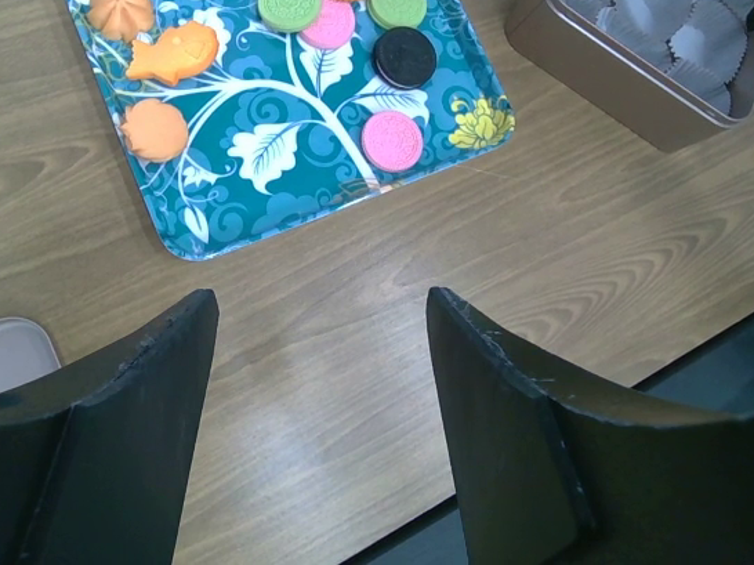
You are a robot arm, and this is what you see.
Turning the photo 90 degrees so its right edge becomes the bottom, would the pink cookie at <391, 136> be above or below the gripper? Answer: Below.
Is the grey container at <547, 32> farther from the right or left edge of the photo? Answer: Left.
In image coordinates where y increases downward, which object has the smaller y value: the pink cookie at <391, 136> or the green cookie at <289, 2>? Answer: The green cookie.
